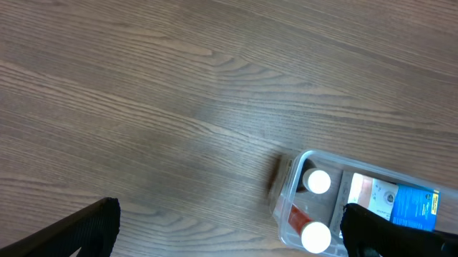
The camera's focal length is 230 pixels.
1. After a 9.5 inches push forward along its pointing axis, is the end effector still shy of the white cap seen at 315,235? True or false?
False.
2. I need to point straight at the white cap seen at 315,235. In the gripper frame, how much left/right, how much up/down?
Right: 3.9 inches and down: 6.0 inches.
